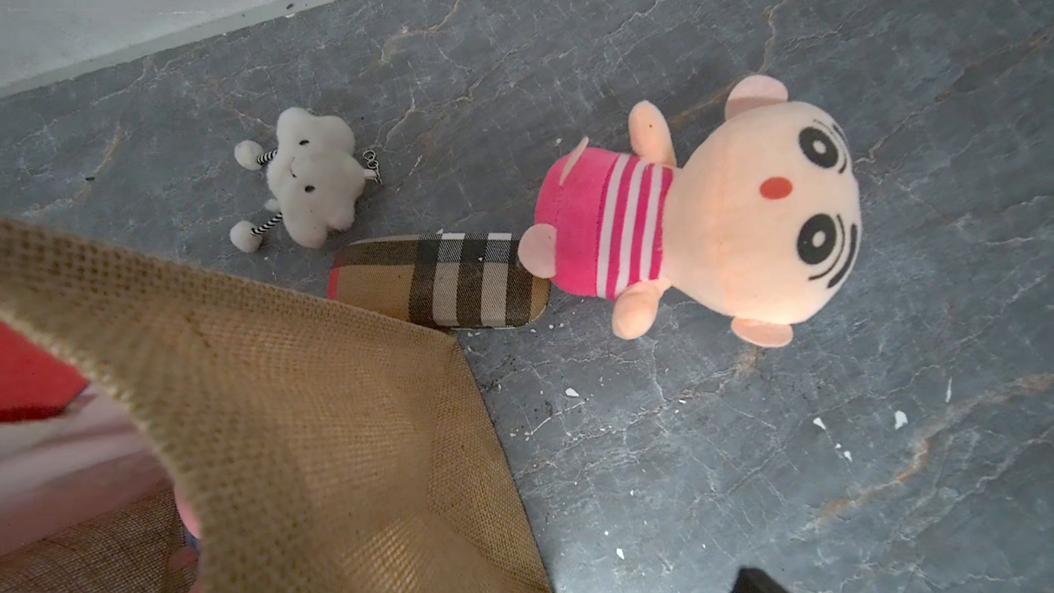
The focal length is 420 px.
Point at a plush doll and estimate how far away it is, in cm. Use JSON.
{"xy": [740, 227], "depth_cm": 21.1}
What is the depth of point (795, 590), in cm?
26.9
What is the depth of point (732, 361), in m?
0.288
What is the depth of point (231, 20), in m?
0.371
